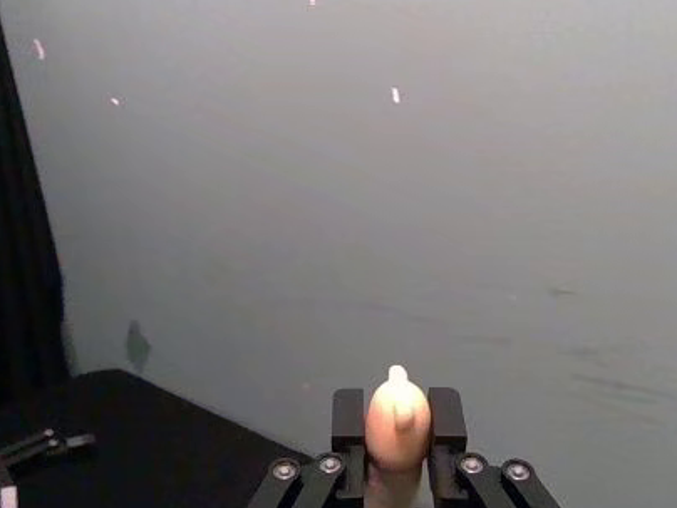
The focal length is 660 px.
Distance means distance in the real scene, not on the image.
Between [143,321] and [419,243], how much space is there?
0.49 meters

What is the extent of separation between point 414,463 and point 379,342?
0.43 m

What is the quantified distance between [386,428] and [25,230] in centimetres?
96.9

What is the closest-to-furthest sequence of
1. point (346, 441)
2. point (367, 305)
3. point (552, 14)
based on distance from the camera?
point (346, 441) → point (552, 14) → point (367, 305)

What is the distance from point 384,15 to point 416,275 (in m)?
0.20

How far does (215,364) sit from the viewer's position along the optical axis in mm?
780

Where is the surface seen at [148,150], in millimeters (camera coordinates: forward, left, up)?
(764, 219, 121)

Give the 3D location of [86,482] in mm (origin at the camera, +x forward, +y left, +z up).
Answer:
(693, 253, -229)

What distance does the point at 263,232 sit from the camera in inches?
25.73

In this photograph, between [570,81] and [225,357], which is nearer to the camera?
[570,81]

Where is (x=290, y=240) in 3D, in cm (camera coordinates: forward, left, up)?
(63.0, 4.5, 1.3)

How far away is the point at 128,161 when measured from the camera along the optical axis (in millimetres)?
804

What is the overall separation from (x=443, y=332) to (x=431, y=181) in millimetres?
122

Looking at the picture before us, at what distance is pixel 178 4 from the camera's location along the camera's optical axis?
2.158ft

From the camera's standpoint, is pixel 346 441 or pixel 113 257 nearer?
pixel 346 441

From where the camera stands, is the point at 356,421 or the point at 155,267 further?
the point at 155,267

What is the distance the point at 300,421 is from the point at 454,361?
0.23 m

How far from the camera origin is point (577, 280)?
1.430ft

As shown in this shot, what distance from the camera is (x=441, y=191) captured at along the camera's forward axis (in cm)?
49.3

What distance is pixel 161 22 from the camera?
68.4 centimetres

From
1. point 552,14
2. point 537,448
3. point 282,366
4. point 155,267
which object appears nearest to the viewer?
point 552,14

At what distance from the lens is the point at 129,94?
0.76 metres

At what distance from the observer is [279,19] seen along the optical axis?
56.5 centimetres
